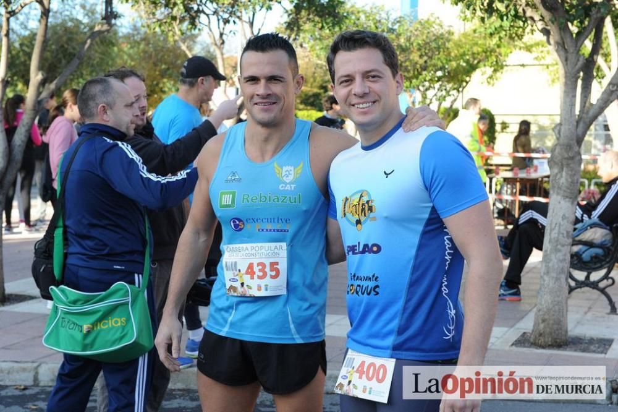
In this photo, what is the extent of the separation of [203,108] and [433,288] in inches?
254

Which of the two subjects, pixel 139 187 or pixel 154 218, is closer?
pixel 139 187

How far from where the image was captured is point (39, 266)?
13.8 feet

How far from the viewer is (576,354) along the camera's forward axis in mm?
6461

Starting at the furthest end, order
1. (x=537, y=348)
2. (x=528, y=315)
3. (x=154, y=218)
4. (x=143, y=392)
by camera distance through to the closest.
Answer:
(x=528, y=315) > (x=537, y=348) > (x=154, y=218) > (x=143, y=392)

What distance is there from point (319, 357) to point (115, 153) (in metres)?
1.49

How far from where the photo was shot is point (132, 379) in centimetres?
403

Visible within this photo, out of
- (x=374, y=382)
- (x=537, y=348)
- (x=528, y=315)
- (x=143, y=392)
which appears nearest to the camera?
(x=374, y=382)

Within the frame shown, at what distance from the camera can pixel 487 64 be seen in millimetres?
27547

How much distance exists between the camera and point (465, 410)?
247cm

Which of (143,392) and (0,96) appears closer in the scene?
(143,392)

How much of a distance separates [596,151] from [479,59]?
5.52 metres

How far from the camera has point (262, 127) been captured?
3.37 meters

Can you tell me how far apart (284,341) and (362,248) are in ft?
2.16

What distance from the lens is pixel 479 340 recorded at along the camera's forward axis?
2.51m

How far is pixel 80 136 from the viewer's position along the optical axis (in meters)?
4.27

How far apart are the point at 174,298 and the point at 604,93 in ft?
14.6

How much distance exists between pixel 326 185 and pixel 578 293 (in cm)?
655

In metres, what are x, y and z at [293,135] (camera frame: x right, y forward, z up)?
(-0.06, 3.43, 0.29)

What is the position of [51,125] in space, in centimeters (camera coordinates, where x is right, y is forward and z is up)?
(-300, 991, 93)

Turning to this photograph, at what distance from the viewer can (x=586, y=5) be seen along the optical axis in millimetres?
6848

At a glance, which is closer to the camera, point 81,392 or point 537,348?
point 81,392

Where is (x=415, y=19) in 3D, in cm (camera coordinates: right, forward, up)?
(384, 3061, 671)
